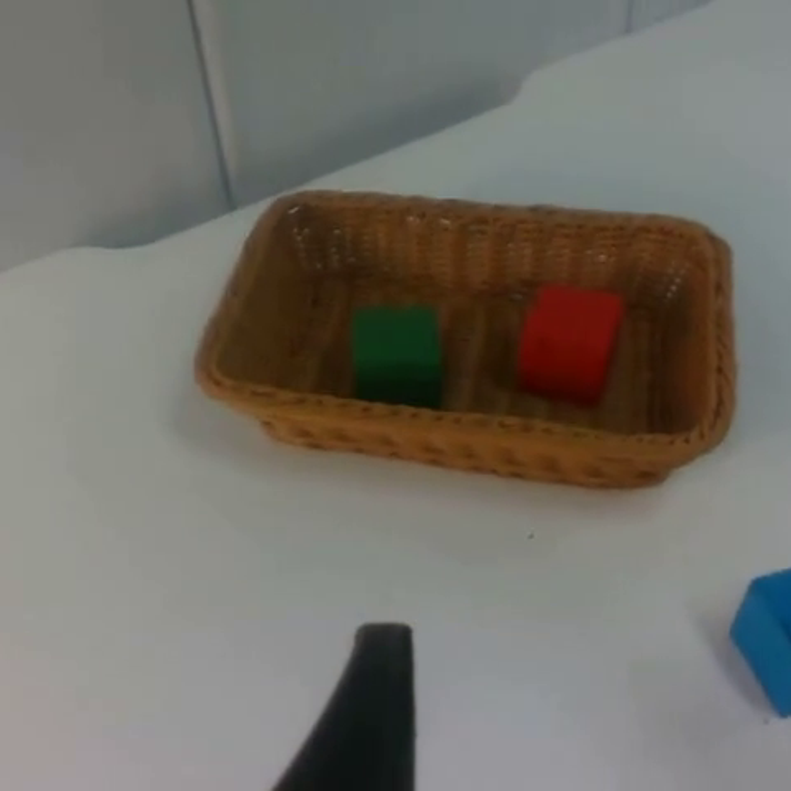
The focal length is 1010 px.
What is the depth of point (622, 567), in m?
0.539
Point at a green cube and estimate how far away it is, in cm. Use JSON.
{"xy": [396, 353], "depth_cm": 56.7}
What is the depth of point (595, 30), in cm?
88.6
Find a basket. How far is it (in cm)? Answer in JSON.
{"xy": [327, 254], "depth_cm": 67.8}
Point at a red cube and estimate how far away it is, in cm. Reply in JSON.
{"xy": [569, 336], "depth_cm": 56.7}
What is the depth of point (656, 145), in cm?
79.6
